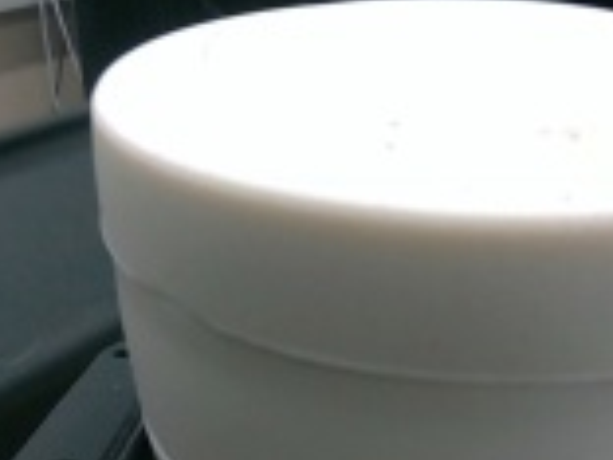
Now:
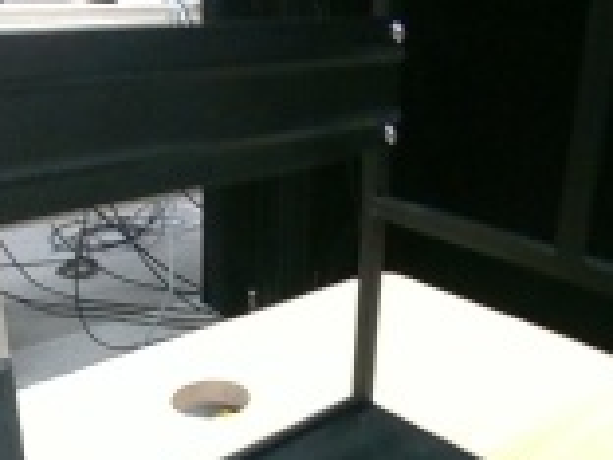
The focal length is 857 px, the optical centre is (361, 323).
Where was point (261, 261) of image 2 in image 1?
hidden
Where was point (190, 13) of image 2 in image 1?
out of view
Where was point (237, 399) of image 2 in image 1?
out of view
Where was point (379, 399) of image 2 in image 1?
out of view
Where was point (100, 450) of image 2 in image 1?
out of view
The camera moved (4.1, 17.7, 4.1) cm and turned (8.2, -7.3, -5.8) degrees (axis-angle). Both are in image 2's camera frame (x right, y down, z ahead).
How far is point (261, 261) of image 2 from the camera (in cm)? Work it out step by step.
In image 1: hidden, so can't triangulate
Depth ~ 182.6 cm
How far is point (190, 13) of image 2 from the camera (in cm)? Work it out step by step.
In image 1: out of view, so can't triangulate
Depth ~ 193.8 cm
